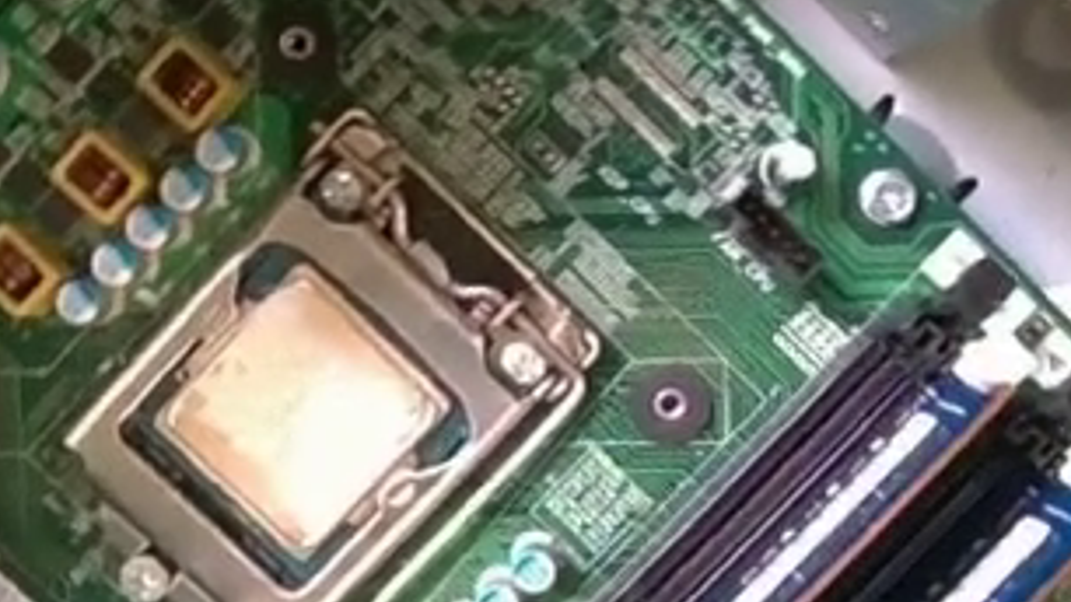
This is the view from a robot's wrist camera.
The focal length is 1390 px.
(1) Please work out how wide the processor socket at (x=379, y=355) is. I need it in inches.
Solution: 2.7 inches
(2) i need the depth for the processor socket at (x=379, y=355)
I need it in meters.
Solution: 0.199 meters
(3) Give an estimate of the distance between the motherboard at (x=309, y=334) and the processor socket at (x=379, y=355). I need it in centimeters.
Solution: 1.0 centimeters
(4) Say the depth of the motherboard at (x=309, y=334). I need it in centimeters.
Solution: 19.9 centimeters
